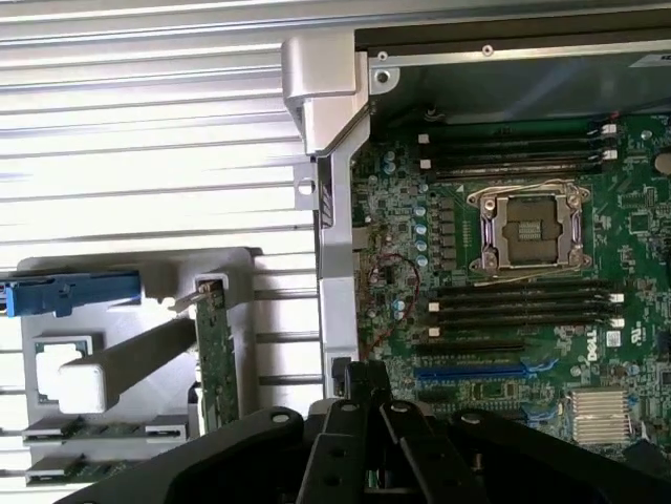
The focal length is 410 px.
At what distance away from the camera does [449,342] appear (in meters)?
0.347

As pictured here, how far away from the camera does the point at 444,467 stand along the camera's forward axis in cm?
7.9

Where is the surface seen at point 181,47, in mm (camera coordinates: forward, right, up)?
(367, -137, 187)

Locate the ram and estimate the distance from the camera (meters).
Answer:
[111,428], 0.370 meters

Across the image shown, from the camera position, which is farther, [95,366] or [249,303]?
[249,303]

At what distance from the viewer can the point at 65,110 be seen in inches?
14.87

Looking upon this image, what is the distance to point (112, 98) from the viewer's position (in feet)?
1.229

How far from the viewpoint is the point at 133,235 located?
37.8 centimetres

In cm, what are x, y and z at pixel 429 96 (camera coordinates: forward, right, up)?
(27.2, 6.2, 10.6)

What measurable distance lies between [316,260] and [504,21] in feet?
0.739

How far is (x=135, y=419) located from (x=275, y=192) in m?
0.244

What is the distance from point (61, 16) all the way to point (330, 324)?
0.389 meters

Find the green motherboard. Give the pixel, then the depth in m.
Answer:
[420,263], 0.339 m

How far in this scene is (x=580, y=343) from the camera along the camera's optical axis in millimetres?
344

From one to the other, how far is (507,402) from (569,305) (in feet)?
0.318

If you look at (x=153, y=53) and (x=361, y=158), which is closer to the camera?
(x=361, y=158)

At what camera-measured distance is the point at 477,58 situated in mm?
195

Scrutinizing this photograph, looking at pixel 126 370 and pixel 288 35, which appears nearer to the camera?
pixel 126 370

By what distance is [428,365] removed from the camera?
349 mm
